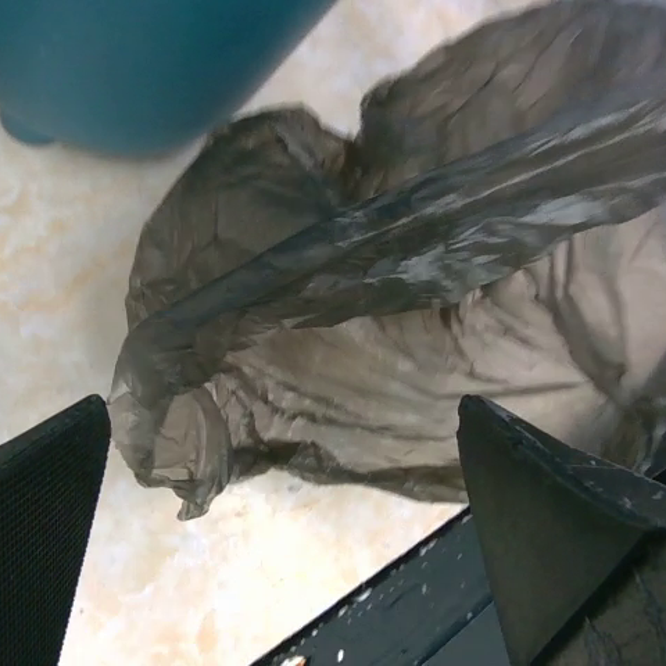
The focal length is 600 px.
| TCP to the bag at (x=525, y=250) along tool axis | 4.2 cm |
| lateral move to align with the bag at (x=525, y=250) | 6.6 cm right |
